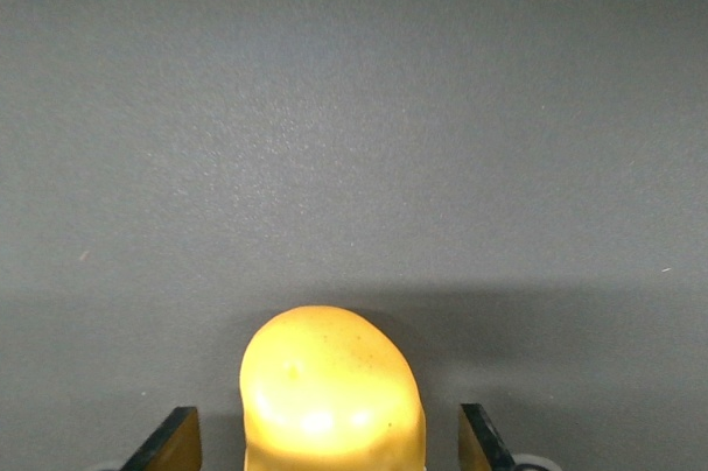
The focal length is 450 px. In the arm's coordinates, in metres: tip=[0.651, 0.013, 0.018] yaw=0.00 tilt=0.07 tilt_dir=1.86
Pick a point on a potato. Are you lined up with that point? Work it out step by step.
Potato: at (330, 413)
Spot straight below the gripper: (331, 435)
Offset right in the picture ~ 0.002 m
Offset up in the picture ~ 0.018 m
Picture right, in the arm's axes = (cos(yaw), sin(yaw)) = (cos(0.00), sin(0.00)) = (1.000, 0.000)
Picture up, in the arm's axes = (-sin(yaw), cos(yaw)) = (0.000, 1.000)
Move = offset right * picture right + offset up * picture up = 0.002 * (1.000, 0.000) + 0.018 * (0.000, 1.000) = (0.002, 0.018) m
Goal = tip + move = (0.651, 0.013) + (0.002, 0.018) = (0.653, 0.031) m
Distance to move = sqrt(0.002**2 + 0.018**2) = 0.018 m
Lined up (within 0.02 m)? 0.018 < 0.02, so yes
